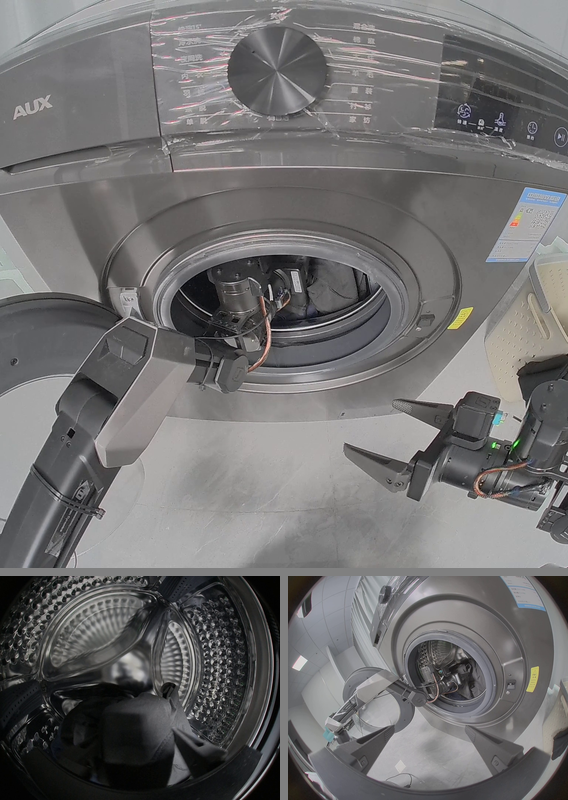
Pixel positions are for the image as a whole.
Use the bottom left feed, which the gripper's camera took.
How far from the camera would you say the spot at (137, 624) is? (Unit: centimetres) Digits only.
13.7
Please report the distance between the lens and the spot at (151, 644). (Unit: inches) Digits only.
5.8
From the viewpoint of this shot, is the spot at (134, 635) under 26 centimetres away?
Yes
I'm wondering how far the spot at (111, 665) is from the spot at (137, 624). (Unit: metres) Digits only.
0.108
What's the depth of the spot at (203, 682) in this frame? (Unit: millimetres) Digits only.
222
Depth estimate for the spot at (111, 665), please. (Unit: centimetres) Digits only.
14.1
